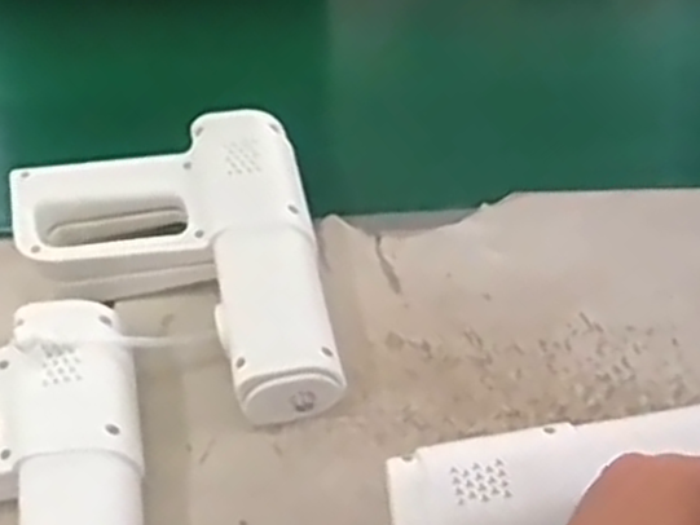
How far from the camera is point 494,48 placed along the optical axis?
1.27m

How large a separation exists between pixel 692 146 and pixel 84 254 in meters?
0.99

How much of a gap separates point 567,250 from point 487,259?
2.13 inches

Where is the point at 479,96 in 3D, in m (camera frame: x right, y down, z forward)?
(0.171, -0.218, 1.308)

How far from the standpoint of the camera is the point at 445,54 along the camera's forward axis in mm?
1276

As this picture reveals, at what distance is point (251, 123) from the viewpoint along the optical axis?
0.66m

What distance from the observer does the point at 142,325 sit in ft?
2.14

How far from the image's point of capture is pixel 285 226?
0.61 m

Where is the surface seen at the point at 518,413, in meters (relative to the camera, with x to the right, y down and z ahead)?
(0.103, 0.092, 0.589)

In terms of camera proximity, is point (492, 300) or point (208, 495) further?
point (492, 300)

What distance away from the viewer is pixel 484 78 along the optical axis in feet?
4.25

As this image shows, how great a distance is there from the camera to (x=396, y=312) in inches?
24.95

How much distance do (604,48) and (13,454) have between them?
3.183 ft

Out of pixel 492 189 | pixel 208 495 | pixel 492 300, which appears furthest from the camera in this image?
pixel 492 189

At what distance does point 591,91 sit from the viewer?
1.31 m

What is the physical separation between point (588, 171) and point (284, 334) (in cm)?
91.3

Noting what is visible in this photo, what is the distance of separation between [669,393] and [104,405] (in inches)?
13.27

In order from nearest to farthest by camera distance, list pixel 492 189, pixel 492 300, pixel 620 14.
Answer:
pixel 492 300
pixel 620 14
pixel 492 189

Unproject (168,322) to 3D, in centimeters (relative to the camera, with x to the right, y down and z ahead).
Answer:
(-12.0, 4.0, 64.8)

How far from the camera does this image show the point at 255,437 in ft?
1.93

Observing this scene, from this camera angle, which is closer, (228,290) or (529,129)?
(228,290)

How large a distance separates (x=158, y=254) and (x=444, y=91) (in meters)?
0.76

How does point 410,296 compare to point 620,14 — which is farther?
point 620,14
